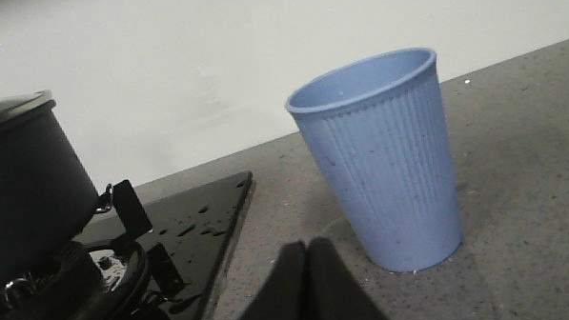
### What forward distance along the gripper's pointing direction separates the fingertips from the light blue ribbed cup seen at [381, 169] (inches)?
4.2

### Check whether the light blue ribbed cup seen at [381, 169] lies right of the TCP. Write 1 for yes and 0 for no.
1

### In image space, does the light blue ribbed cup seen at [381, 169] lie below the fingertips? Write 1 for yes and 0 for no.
0

